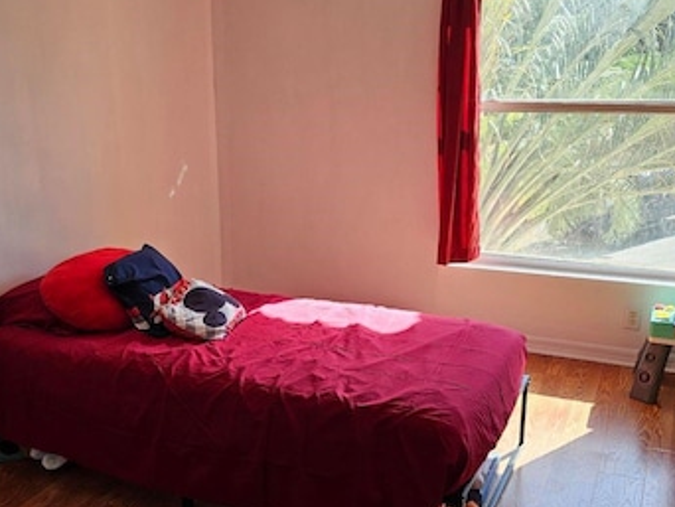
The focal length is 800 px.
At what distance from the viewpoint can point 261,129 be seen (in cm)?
455

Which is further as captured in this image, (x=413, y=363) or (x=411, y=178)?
(x=411, y=178)

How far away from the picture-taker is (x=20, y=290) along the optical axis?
10.2ft

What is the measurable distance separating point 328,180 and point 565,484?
213cm

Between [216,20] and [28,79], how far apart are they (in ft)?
5.11

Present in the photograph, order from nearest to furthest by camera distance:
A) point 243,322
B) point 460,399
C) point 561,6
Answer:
point 460,399 → point 243,322 → point 561,6

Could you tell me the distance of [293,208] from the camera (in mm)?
4604

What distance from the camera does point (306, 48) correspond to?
4.37 m

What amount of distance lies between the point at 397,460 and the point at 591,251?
2249mm

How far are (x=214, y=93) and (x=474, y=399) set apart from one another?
2.70m

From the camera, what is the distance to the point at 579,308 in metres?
4.18

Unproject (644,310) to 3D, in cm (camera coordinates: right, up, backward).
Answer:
(150, -28, -407)

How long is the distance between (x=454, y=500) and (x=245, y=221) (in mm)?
2661

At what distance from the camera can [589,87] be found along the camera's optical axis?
402cm

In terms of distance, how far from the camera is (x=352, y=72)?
4.32 m

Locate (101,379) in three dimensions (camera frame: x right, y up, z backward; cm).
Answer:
(-83, -45, -276)

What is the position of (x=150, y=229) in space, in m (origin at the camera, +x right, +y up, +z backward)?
(-0.98, 0.12, -4.10)

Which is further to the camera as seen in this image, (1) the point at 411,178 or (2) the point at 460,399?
(1) the point at 411,178

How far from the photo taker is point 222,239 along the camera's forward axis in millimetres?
4809

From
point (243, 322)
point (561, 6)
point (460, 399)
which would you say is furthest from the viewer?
point (561, 6)

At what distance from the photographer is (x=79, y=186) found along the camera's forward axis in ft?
11.6

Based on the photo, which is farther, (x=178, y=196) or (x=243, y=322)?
(x=178, y=196)

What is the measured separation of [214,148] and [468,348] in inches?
89.5
